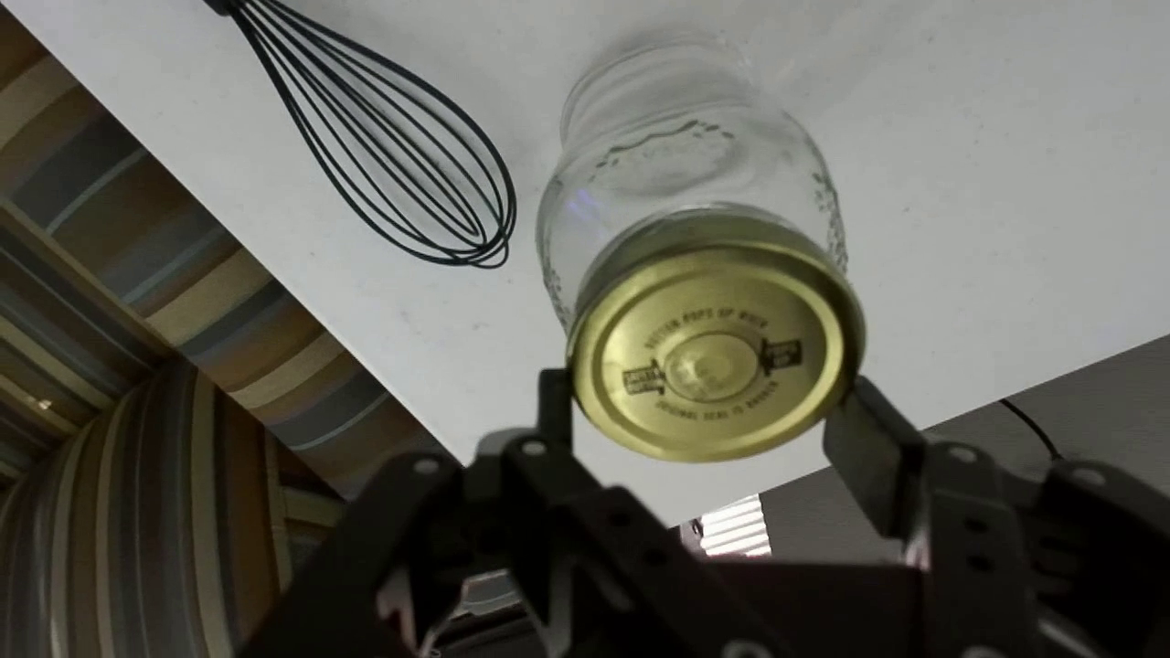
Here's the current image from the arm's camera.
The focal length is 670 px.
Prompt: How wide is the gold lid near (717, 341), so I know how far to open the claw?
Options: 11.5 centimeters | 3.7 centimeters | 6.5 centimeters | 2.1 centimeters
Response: 6.5 centimeters

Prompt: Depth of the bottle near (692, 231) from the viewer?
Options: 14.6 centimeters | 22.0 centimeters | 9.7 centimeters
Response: 14.6 centimeters

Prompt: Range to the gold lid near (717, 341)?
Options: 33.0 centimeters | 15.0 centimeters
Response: 15.0 centimeters

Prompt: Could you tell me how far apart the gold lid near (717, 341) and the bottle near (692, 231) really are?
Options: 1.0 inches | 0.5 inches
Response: 1.0 inches

